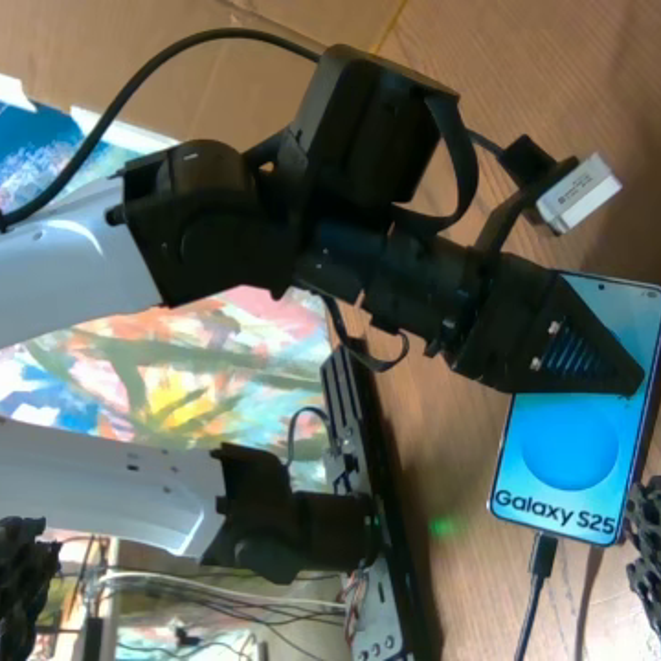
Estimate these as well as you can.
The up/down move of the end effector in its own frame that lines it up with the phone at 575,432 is 11.7 cm down.
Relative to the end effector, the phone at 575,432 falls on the right.
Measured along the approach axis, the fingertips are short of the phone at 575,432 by 20.3 cm.
